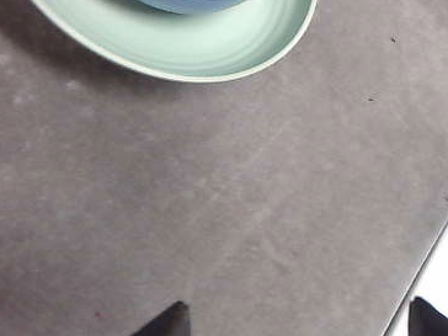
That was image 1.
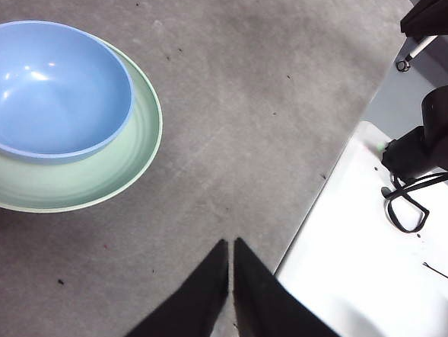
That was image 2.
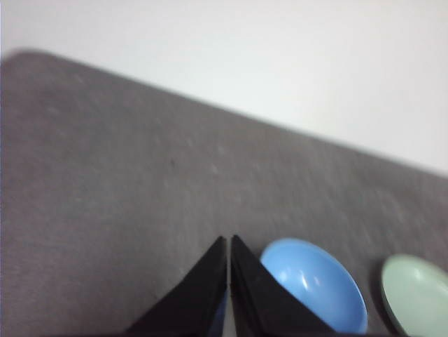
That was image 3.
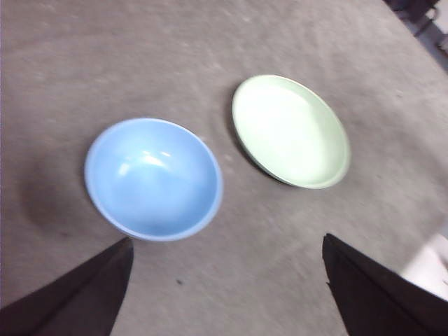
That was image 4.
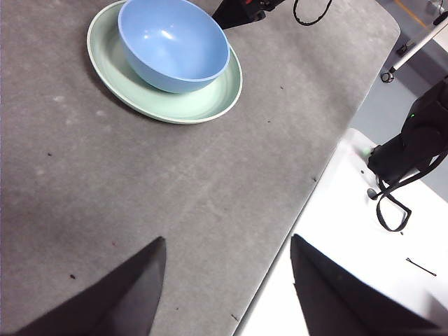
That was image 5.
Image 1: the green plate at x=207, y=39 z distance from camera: 42.4 centimeters
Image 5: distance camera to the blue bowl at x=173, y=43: 44.3 centimeters
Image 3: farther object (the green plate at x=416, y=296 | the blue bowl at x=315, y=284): the green plate
